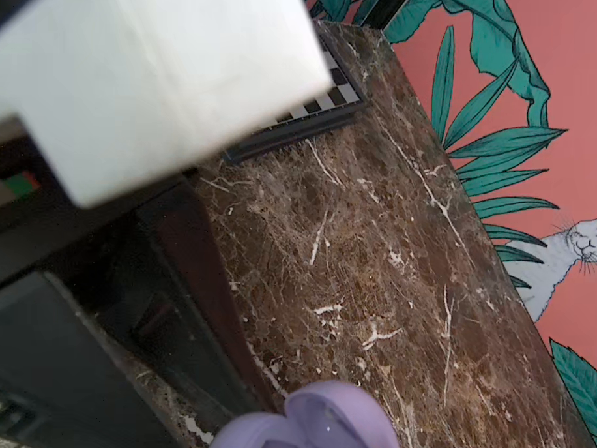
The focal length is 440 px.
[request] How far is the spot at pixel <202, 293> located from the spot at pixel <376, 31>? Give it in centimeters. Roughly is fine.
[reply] 82
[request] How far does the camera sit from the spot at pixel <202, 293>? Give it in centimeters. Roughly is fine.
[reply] 13
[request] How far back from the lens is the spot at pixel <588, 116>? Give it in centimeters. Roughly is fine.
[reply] 62
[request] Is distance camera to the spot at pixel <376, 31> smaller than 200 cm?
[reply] Yes.
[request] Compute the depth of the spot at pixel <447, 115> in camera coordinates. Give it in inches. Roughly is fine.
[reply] 32
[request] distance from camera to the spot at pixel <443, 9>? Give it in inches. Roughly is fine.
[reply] 31
